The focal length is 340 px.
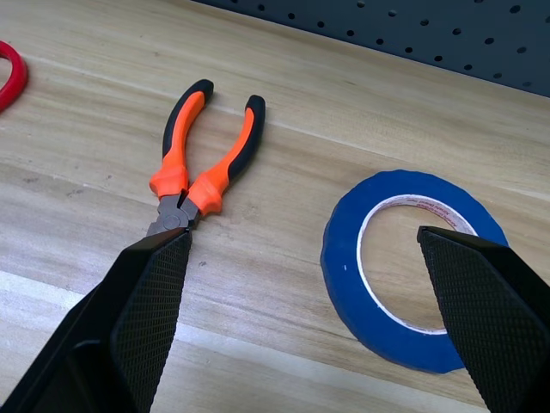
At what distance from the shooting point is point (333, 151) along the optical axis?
0.236 metres

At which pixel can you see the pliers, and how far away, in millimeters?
[175, 163], 200 millimeters

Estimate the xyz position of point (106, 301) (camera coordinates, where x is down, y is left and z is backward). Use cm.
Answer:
(1.7, 3.0, -6.2)

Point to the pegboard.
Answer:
(447, 35)

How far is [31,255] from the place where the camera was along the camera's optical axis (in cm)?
18.1

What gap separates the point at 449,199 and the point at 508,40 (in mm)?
142

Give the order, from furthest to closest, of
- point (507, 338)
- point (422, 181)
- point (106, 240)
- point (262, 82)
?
point (262, 82), point (422, 181), point (106, 240), point (507, 338)

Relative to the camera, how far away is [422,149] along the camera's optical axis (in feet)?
0.812

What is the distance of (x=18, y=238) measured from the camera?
184 millimetres

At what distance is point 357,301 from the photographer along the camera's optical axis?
0.587 feet

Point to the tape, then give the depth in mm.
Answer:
(344, 275), 185 mm

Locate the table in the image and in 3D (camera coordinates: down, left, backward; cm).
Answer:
[104, 113], at (-6.3, 11.2, -22.5)

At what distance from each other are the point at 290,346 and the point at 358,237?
71 mm

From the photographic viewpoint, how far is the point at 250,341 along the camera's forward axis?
17.7 centimetres

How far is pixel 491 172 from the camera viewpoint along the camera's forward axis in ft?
0.809

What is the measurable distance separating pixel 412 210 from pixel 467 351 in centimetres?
15.5

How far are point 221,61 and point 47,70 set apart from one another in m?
0.122

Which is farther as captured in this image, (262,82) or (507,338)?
(262,82)

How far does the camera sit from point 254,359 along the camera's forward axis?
17.4 cm

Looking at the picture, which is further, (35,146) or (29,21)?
(29,21)

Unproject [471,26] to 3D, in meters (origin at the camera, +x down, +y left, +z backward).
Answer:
(-0.135, -0.149, -0.249)
